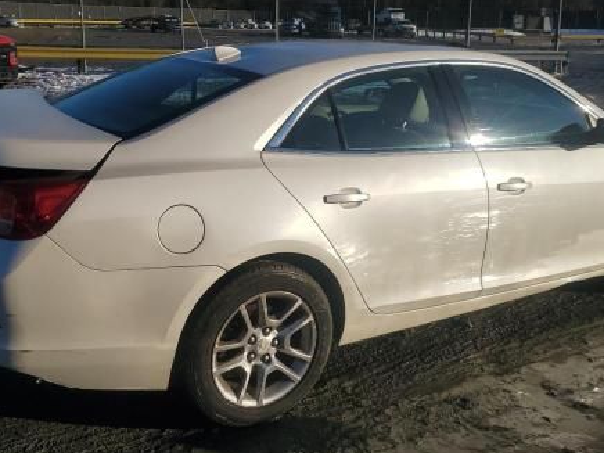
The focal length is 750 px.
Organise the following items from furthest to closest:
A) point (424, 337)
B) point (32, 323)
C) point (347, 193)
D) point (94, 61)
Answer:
point (94, 61), point (424, 337), point (347, 193), point (32, 323)

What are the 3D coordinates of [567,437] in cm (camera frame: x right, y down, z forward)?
(114, 91, 328)

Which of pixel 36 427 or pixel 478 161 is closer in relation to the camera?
pixel 36 427

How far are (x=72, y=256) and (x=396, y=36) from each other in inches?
633

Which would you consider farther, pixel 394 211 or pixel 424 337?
pixel 424 337

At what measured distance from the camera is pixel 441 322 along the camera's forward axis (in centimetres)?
449

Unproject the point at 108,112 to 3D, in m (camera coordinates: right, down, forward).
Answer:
(-0.90, -0.53, 3.43)

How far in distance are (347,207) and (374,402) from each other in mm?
938

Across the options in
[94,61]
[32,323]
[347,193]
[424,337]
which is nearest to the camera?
[32,323]

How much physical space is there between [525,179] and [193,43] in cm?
1633

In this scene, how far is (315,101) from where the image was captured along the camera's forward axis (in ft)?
11.2

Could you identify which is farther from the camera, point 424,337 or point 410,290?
point 424,337

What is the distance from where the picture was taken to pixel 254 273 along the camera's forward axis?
306cm

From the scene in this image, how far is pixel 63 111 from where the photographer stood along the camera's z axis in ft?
11.6

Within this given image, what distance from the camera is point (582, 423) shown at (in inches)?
134

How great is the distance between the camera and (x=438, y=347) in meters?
4.12

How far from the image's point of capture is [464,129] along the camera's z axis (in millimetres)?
3782

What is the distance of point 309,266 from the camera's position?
326 cm

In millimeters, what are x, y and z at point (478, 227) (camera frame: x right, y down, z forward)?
(872, 6, 3725)

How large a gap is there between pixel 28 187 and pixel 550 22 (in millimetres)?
18661

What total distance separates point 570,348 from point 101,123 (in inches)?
108

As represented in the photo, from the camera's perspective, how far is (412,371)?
12.5 ft

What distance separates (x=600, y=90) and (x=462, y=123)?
15902 mm
